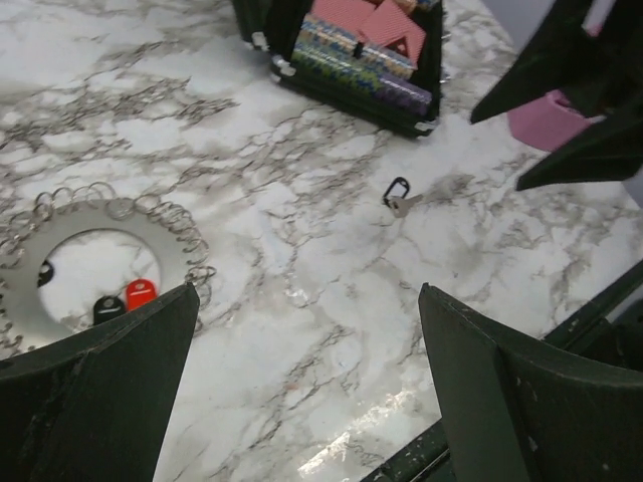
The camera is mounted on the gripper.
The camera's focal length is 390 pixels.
Q1. Compared with the spot now at the image centre, does the red-headed key seen at (139,291) slip out of the picture earlier or later when the camera turns left?
A1. later

Q2. From the camera's view, does putting your hand on the left side of the red-headed key seen at (139,291) and pushing move the red-headed key seen at (139,291) toward the silver key seen at (400,206)?
A2. yes

